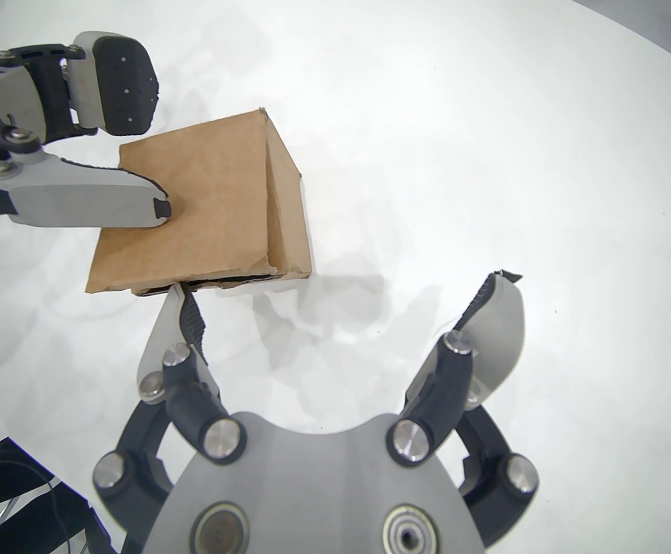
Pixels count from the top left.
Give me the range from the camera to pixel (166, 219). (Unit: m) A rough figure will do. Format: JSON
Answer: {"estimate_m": 0.11}
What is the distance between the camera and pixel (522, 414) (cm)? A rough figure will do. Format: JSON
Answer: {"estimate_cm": 18}
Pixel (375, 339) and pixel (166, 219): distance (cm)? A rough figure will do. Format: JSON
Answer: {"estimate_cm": 16}
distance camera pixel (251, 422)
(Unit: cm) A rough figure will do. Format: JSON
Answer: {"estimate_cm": 6}
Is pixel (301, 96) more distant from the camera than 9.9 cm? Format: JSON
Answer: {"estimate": true}
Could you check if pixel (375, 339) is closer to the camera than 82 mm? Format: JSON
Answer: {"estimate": false}
